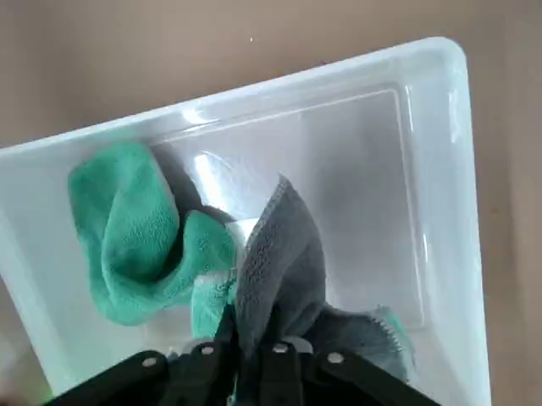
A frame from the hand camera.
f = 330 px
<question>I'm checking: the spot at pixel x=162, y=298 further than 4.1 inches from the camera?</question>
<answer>Yes.</answer>
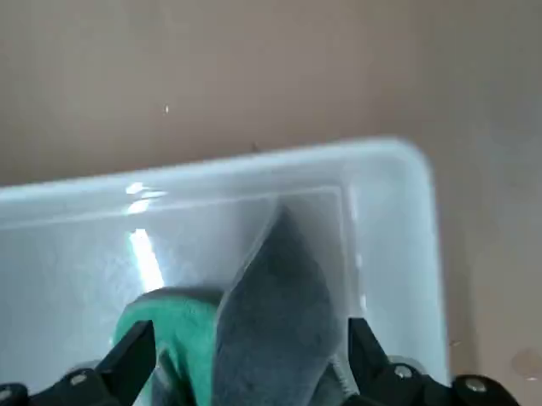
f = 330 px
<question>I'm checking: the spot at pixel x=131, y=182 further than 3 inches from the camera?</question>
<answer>Yes.</answer>
